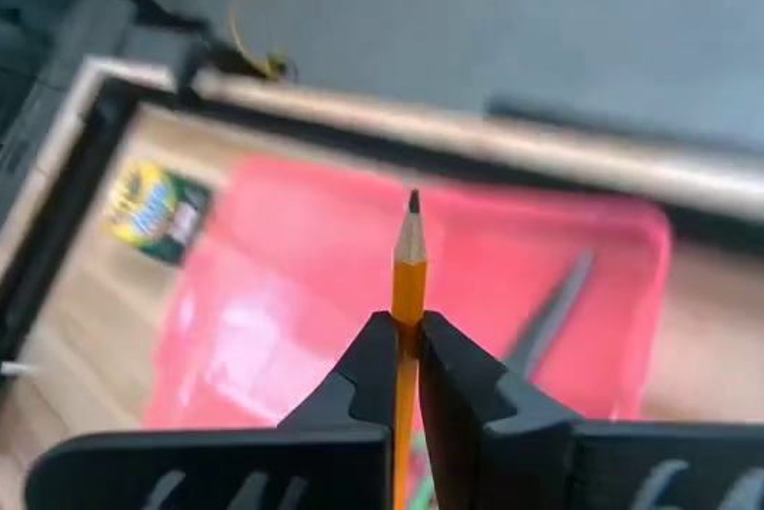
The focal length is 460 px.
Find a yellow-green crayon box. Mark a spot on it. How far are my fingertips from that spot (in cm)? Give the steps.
Where the fingertips would meet: pixel (410, 330), depth ≈ 10.9 cm
Yellow-green crayon box: pixel (159, 202), depth ≈ 37.9 cm
Forward = object depth - fingertip depth = 37.9 - 10.9 = 27.0 cm
Right of the fingertips ≈ -18.1 cm
Down from the fingertips ≈ -6.0 cm
Straight-line distance = sqrt(forward^2 + right^2 + down^2) = sqrt(27.0^2 + (-18.1)^2 + (-6.0)^2) = 33.1 cm
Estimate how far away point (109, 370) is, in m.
0.394
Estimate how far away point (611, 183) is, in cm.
22.7
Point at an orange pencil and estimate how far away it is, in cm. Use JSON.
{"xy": [409, 279], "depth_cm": 9.5}
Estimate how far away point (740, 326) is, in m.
0.189
